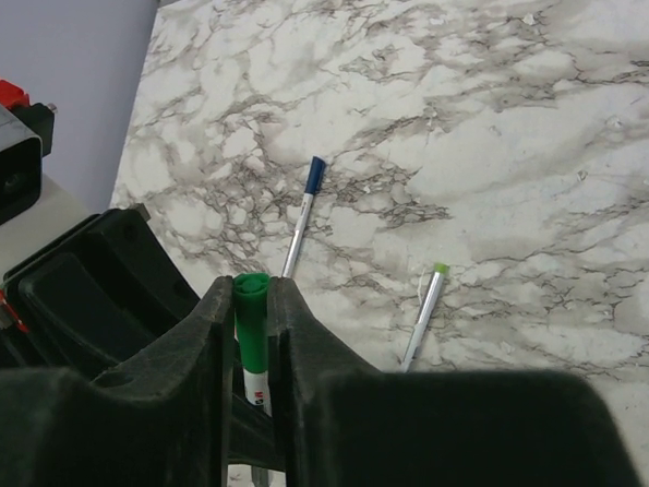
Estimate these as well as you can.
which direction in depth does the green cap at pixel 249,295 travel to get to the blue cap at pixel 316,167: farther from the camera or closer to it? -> farther
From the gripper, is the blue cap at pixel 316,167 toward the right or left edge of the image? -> right
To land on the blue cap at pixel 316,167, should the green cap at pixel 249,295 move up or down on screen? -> up
